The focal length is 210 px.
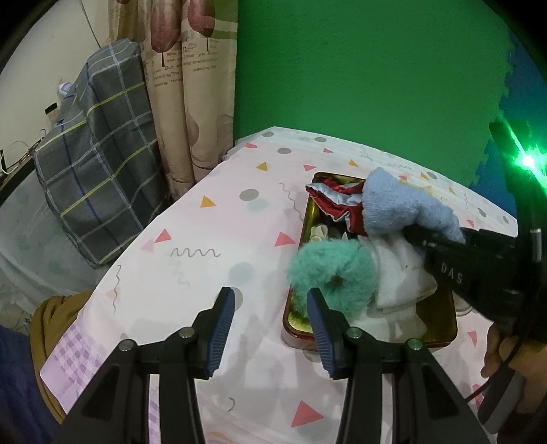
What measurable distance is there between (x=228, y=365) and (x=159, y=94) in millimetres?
496

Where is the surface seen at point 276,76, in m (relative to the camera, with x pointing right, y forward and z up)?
(0.019, 0.471, 0.450)

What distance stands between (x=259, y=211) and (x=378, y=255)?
18.6cm

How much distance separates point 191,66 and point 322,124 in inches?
14.63

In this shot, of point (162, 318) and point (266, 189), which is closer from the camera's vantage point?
point (162, 318)

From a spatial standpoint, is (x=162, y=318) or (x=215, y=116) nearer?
(x=162, y=318)

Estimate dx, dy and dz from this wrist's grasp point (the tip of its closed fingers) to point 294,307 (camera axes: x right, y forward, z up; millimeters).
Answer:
(22, 40, -27)

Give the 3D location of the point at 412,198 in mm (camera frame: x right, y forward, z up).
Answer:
(119, 144, 30)

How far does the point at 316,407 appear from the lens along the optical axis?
0.451 ft

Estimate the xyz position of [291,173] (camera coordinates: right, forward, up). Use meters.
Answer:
(0.040, 0.379, 0.116)

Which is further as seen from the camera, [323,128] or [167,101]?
[323,128]

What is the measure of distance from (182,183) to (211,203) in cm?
22.5

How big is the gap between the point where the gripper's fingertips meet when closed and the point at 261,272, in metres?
0.11

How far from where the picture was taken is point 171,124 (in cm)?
38.5

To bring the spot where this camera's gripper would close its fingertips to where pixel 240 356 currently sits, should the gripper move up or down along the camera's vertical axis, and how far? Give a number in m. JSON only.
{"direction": "down", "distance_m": 0.081}

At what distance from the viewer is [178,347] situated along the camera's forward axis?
2.61 inches

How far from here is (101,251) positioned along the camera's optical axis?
51.5cm

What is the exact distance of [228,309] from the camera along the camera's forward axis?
4.10 inches

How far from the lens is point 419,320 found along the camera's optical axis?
16.0 cm

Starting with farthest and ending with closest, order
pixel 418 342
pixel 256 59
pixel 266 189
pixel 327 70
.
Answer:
pixel 256 59
pixel 327 70
pixel 266 189
pixel 418 342

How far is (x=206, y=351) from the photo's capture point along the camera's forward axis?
0.226ft

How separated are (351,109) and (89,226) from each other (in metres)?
0.82

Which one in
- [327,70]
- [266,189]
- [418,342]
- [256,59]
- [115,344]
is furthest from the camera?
[256,59]

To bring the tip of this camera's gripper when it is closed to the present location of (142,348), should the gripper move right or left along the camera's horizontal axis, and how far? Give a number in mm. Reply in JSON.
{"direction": "left", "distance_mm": 54}

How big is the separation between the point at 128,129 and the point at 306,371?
74.0cm

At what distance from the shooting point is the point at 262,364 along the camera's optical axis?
169 millimetres

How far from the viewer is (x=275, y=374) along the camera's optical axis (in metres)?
0.16
